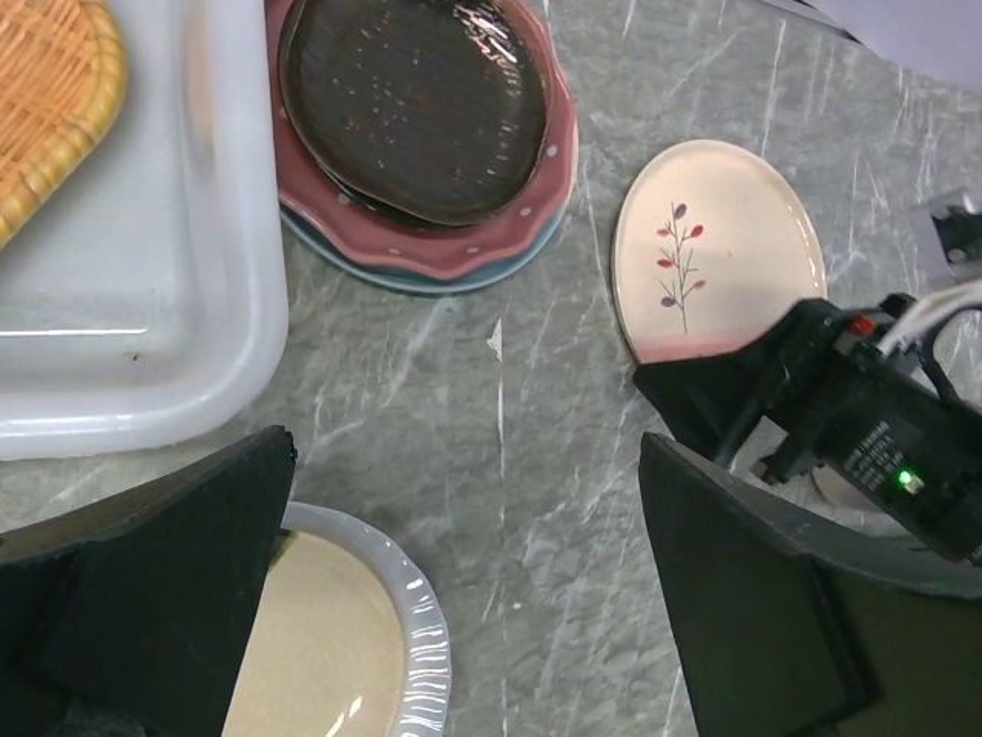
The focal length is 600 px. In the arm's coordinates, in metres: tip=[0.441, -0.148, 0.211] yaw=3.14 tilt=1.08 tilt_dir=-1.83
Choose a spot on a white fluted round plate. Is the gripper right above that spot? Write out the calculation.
White fluted round plate: pixel (421, 714)
Spot straight below the gripper: (322, 448)
Gap right in the image: about 0.049 m
Gap up in the image: about -0.131 m
Image right, in the arm's axes = (cos(yaw), sin(yaw)) = (cos(3.14), sin(3.14)) = (-1.000, 0.002)
Image up, in the arm's axes = (-sin(yaw), cos(yaw)) = (-0.002, -1.000)
Move = gap right * image right + gap up * image up = 0.049 * (-1.000, 0.002) + (-0.131) * (-0.002, -1.000) = (-0.049, 0.131) m
Target = tip + move = (0.441, -0.148) + (-0.049, 0.131) = (0.392, -0.017) m
Distance to move = sqrt((-0.049)^2 + 0.131^2) = 0.140 m
Lined up (within 0.02 m)? 0.140 >= 0.02, so no
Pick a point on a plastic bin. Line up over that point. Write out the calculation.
Plastic bin: pixel (144, 280)
Spot straight below the gripper: (322, 448)
Gap right in the image: about -0.090 m
Gap up in the image: about 0.080 m
Image right, in the arm's axes = (cos(yaw), sin(yaw)) = (cos(3.14), sin(3.14)) = (-1.000, 0.002)
Image up, in the arm's axes = (-sin(yaw), cos(yaw)) = (-0.002, -1.000)
Move = gap right * image right + gap up * image up = -0.090 * (-1.000, 0.002) + 0.080 * (-0.002, -1.000) = (0.090, -0.080) m
Target = tip + move = (0.441, -0.148) + (0.090, -0.080) = (0.531, -0.228) m
Distance to move = sqrt(0.090^2 + (-0.080)^2) = 0.120 m
Lined up before moving (within 0.02 m)? 0.120 >= 0.02, so no
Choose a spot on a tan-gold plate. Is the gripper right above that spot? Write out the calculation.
Tan-gold plate: pixel (63, 57)
Spot straight below the gripper: (322, 448)
Gap right in the image: about -0.127 m
Gap up in the image: about 0.168 m
Image right, in the arm's axes = (cos(yaw), sin(yaw)) = (cos(3.14), sin(3.14)) = (-1.000, 0.002)
Image up, in the arm's axes = (-sin(yaw), cos(yaw)) = (-0.002, -1.000)
Move = gap right * image right + gap up * image up = -0.127 * (-1.000, 0.002) + 0.168 * (-0.002, -1.000) = (0.127, -0.168) m
Target = tip + move = (0.441, -0.148) + (0.127, -0.168) = (0.568, -0.316) m
Distance to move = sqrt(0.127^2 + (-0.168)^2) = 0.211 m
Lined up (within 0.02 m)? 0.211 >= 0.02, so no
